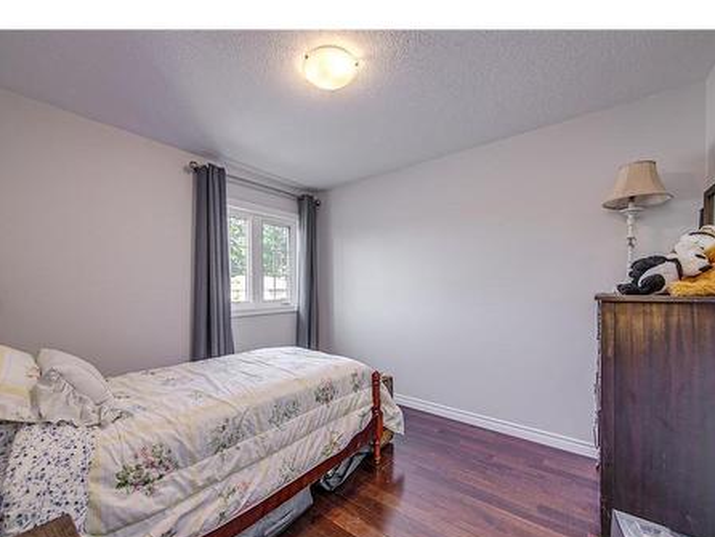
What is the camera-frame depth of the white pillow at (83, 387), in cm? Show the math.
Edge pixels: (34, 400), (116, 400)
Actual size across the line of sight ≈ 31.5 cm
Apparent size = 116 - 34 = 82 px
Focal length ≈ 310 px
Distance = focal length * actual size / apparent size = 310 * 31.5 / 82 = 119.1 cm
